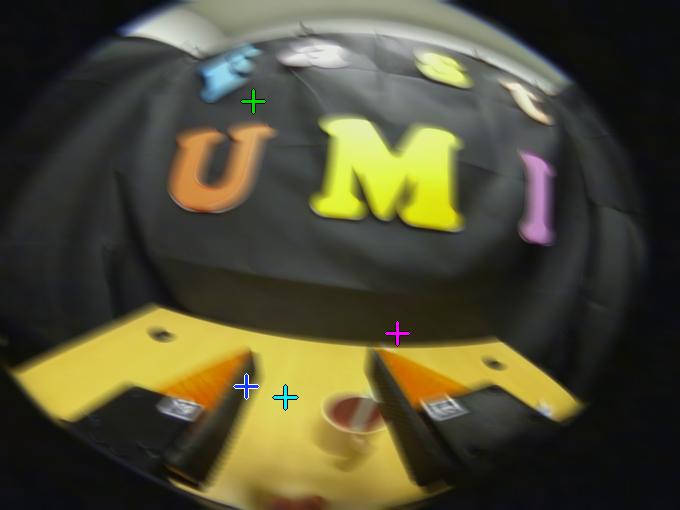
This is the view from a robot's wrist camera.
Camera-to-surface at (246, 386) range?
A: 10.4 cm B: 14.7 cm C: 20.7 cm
A
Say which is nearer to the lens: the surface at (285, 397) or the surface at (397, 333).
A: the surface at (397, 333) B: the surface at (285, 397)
B
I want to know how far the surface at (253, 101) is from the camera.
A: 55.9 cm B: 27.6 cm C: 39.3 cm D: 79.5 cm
A
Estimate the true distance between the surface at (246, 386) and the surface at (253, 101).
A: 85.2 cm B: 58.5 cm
A
